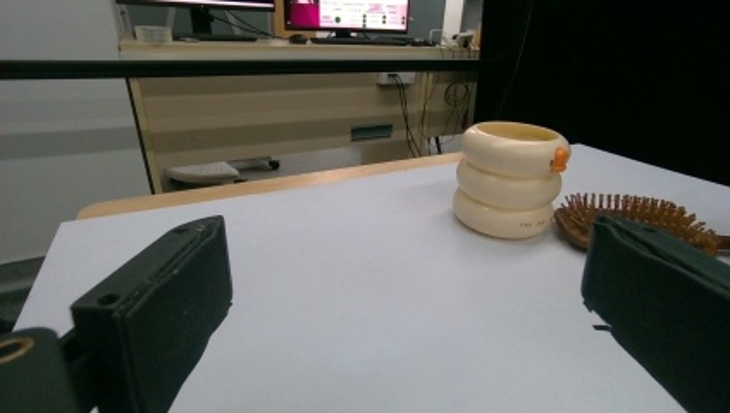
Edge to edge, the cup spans 98 millimeters.
